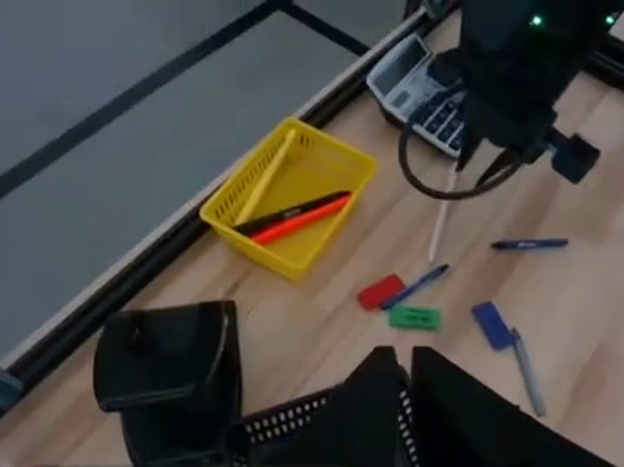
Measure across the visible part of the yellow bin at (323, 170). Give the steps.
Physical span ≈ 11.5 cm
Opposite edges: (246, 159), (337, 227)
Apparent span = √((337 - 246)² + (227 - 159)²) = 114 px
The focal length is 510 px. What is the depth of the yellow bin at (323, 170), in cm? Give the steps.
Distance = focal length · physical span / apparent span = 510 · 11.5 / 114 = 51.4 cm
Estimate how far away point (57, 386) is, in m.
0.429
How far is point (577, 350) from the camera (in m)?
0.504
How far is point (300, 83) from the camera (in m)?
1.820
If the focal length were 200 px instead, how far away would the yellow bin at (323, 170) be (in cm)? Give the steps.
Distance = focal length · physical span / apparent span = 200 · 11.5 / 114 = 20.2 cm
